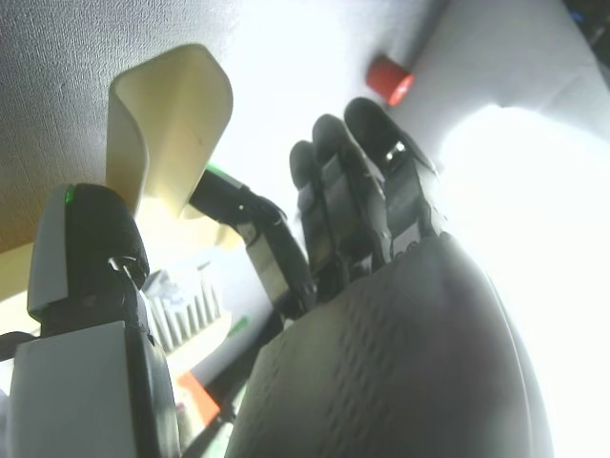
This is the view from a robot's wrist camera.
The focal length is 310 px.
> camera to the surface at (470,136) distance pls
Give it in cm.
32 centimeters
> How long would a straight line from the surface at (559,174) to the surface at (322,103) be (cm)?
23 centimeters
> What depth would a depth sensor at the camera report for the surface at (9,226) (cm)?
13 centimeters
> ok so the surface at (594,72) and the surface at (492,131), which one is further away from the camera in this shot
the surface at (492,131)
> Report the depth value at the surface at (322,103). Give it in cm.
25 centimeters
